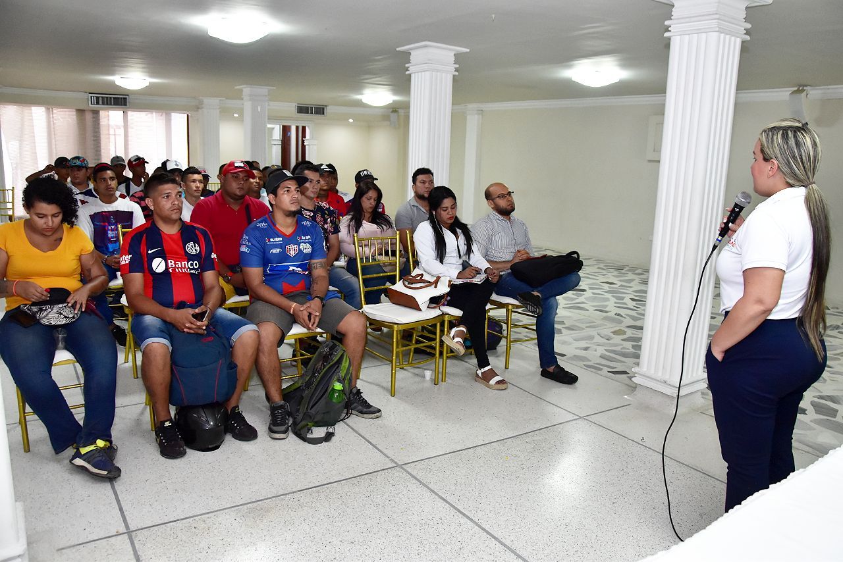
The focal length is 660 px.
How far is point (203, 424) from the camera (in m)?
3.15
